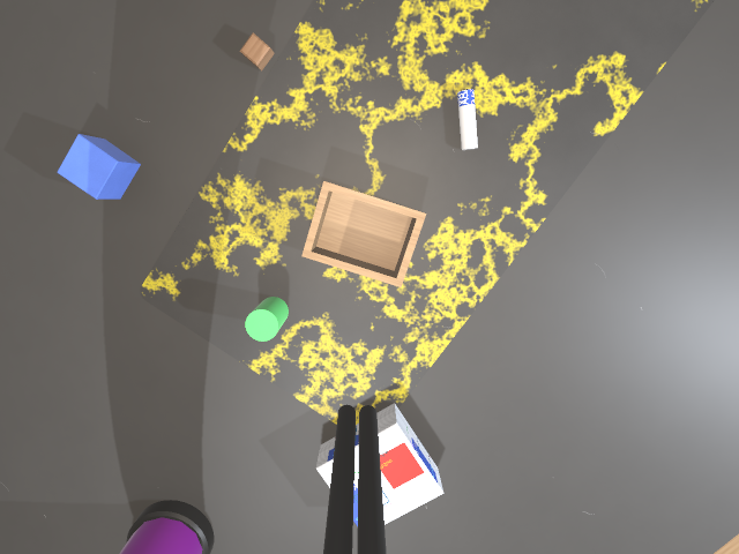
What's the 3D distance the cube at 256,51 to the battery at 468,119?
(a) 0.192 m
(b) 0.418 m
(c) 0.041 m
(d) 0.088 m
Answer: (a)
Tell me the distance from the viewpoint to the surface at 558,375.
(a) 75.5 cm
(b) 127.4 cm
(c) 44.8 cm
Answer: (c)
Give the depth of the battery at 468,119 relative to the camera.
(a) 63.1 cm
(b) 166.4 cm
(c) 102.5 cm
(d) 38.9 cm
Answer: (d)
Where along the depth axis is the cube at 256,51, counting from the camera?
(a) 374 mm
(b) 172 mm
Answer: (a)
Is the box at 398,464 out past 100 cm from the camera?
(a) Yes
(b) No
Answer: (b)
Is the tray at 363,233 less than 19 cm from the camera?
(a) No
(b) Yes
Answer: (a)
